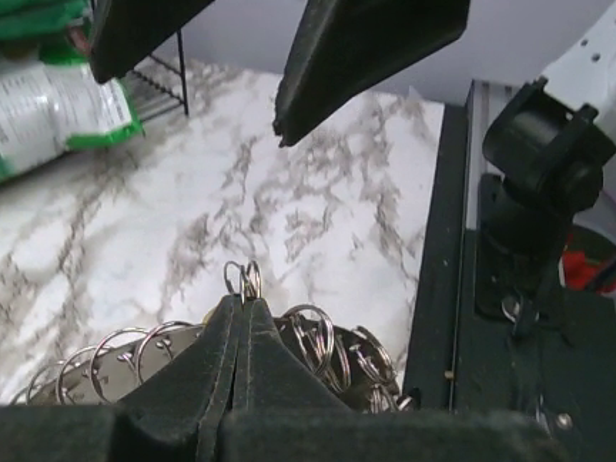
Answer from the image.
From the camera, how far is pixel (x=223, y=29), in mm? 775 millimetres
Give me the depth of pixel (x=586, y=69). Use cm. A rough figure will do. 42 centimetres
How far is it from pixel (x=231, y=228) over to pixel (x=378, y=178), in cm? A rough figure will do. 17 centimetres
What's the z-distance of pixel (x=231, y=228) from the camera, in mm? 528 millimetres
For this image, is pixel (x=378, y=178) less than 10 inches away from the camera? No
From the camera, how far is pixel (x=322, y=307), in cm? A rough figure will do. 47 centimetres
